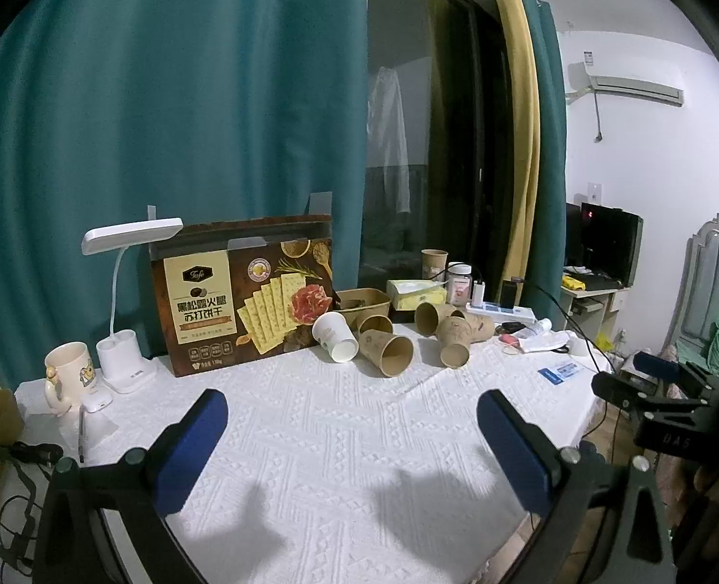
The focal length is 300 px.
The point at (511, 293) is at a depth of 0.702m.
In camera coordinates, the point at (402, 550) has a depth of 0.199m.
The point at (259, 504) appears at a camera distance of 0.242m.
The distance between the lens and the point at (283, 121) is 0.534m.
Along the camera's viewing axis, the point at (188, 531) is 0.187m out.
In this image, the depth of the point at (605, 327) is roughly 1.309m.
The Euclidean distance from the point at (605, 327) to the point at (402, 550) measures 1.811m.
